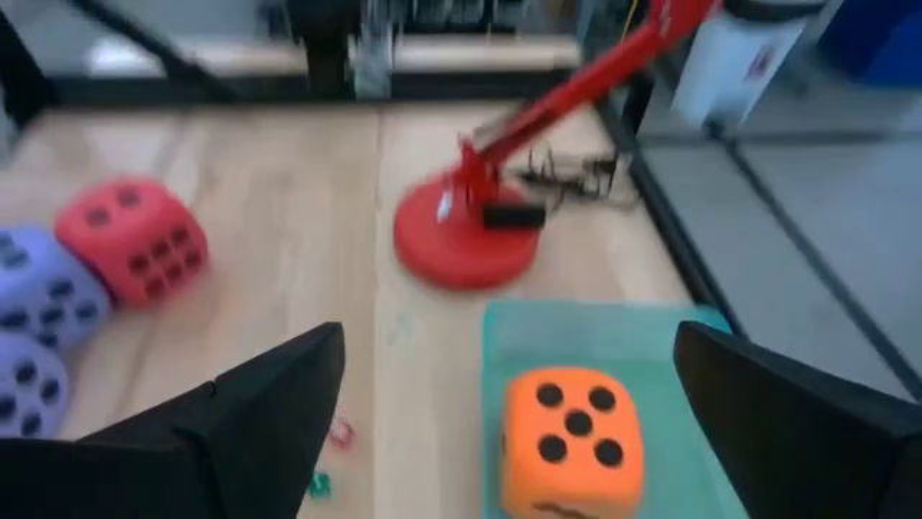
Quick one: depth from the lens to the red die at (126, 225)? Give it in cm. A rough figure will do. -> Its depth is about 37 centimeters.
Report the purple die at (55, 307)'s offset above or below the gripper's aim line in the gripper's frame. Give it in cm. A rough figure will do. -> The up/down offset of the purple die at (55, 307) from the tool axis, in the gripper's frame, is 10 centimeters down.
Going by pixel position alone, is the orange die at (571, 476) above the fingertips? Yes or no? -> No.
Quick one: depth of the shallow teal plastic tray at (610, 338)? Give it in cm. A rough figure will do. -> Its depth is about 39 centimeters.
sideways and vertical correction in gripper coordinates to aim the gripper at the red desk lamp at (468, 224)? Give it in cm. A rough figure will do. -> Go 1 centimeter left and 7 centimeters down.
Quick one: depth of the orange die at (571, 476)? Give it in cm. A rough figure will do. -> Its depth is about 26 centimeters.
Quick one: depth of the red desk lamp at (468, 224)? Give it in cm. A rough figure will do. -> Its depth is about 46 centimeters.
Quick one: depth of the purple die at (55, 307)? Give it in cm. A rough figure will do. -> Its depth is about 35 centimeters.
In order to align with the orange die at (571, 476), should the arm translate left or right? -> For the orange die at (571, 476), it's right.
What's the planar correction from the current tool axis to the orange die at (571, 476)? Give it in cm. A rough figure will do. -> It's 5 centimeters right and 15 centimeters down in the gripper's frame.
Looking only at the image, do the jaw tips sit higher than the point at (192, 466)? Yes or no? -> Yes.
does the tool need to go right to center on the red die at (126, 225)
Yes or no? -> No.
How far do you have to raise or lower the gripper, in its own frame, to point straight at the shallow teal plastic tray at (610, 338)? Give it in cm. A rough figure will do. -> It's 14 centimeters down in the gripper's frame.
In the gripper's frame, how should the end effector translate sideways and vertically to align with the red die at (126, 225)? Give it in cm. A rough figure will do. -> The sideways and vertical offset from the gripper's axis to the red die at (126, 225) is 28 centimeters left and 5 centimeters down.
